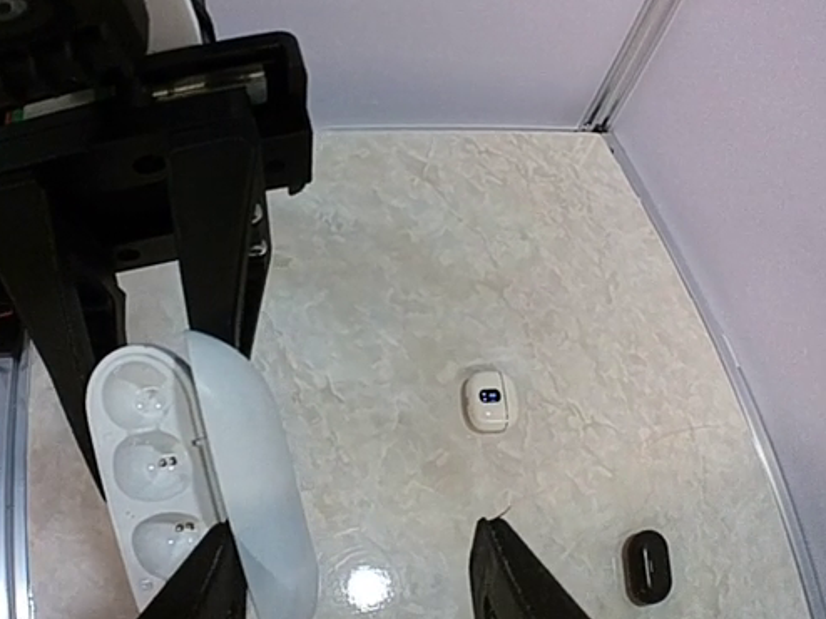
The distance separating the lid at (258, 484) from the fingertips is two centimetres.
